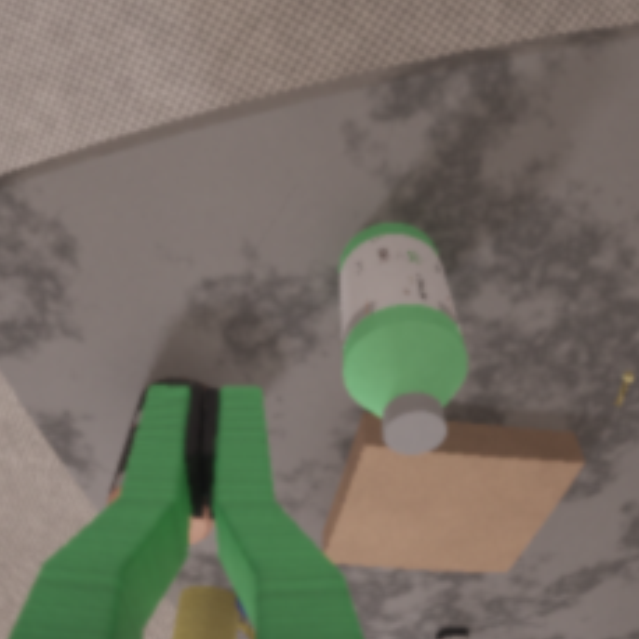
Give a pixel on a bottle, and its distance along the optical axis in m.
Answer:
[400,333], 0.307 m

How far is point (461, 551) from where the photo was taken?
551mm

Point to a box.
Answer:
(447,498)

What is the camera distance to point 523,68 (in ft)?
1.079

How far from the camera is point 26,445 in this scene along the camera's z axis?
1.589 metres

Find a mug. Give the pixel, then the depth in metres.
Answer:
[207,626], 0.622 metres

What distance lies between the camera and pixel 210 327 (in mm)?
440

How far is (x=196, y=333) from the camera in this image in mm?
444

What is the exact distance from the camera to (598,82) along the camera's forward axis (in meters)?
0.332

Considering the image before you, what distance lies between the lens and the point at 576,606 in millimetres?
712

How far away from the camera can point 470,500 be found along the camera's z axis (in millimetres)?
503
